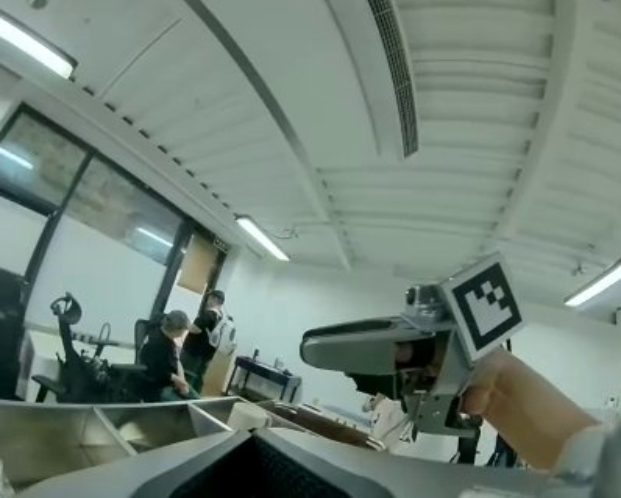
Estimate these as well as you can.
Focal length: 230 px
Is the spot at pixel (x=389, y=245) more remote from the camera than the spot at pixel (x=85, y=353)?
Yes.
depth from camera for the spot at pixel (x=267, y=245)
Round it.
Roughly 3.1 metres.
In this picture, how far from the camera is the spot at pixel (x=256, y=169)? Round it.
The depth is 2.4 metres.
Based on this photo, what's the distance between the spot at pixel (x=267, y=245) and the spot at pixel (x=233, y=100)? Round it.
It comes to 1.8 metres.
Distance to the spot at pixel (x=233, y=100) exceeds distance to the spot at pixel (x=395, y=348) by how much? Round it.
Approximately 1.5 metres.
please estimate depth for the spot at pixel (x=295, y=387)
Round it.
Its depth is about 3.1 metres.
